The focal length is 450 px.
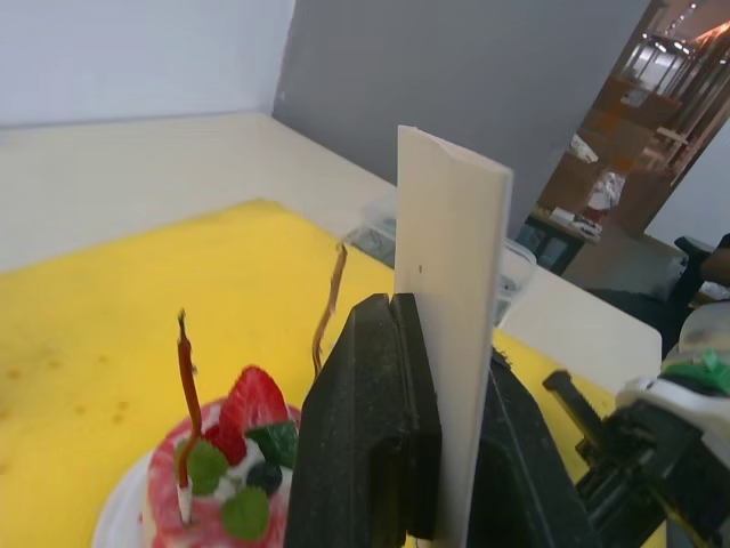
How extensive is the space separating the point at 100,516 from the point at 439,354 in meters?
0.233

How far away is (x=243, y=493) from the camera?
0.599 feet

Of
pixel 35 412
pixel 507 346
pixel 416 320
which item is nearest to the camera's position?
pixel 416 320

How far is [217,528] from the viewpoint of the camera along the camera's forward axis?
0.178 meters

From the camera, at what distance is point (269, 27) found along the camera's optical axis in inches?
31.75

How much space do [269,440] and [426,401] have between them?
0.156 m

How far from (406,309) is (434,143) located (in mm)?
28

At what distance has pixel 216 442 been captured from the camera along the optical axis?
0.190 metres

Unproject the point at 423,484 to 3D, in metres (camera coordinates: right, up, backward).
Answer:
(0.008, -0.029, -0.062)

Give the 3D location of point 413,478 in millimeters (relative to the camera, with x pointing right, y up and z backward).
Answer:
(6, -28, -61)

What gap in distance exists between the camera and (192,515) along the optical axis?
0.179 m

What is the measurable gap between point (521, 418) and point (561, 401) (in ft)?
0.567

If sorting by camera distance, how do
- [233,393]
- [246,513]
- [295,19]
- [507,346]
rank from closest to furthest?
[246,513], [233,393], [507,346], [295,19]

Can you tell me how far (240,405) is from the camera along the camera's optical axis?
0.209 meters

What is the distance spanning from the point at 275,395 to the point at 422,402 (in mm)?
169

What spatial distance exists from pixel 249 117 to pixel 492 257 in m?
0.888

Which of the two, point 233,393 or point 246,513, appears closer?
point 246,513

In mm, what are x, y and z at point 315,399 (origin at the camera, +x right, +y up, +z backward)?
(-8, -18, -67)

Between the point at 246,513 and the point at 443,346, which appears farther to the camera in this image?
the point at 246,513

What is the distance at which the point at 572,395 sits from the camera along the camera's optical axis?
21.4 centimetres

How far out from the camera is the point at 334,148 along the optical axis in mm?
900

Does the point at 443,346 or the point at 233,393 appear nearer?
the point at 443,346

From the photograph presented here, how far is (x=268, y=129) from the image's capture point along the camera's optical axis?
82.8cm
